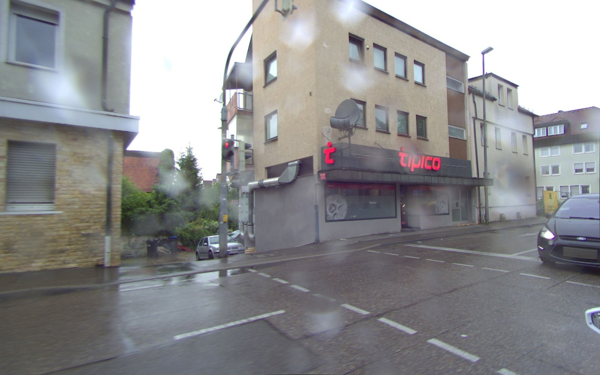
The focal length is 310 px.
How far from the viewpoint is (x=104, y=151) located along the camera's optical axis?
7.53 m

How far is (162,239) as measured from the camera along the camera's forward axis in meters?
22.0

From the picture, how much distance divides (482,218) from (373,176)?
10529mm

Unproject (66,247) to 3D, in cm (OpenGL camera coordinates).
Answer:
(-541, -128, -706)

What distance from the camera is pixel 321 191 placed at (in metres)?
11.7

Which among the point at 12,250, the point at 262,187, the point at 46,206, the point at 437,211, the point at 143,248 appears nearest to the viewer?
the point at 12,250

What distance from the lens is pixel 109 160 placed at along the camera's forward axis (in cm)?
756

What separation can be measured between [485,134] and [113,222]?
2063cm

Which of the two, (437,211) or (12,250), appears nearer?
(12,250)

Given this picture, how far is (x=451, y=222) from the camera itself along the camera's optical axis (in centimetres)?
1724

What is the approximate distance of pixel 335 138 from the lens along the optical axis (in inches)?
479

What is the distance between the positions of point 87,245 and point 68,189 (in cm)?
131

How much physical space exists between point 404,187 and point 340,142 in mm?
6285

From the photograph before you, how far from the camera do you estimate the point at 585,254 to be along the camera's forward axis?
6.09m

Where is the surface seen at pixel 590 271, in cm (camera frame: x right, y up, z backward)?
(561, -153, -598)

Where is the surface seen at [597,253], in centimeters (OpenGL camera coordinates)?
(572, -119, -597)

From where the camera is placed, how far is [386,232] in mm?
12923

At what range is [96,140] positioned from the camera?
7442 mm

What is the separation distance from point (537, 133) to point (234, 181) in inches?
1987

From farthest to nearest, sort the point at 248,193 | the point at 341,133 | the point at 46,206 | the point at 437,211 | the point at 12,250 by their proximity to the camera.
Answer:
1. the point at 248,193
2. the point at 437,211
3. the point at 341,133
4. the point at 46,206
5. the point at 12,250

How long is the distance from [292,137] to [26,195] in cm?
858

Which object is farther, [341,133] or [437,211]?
[437,211]
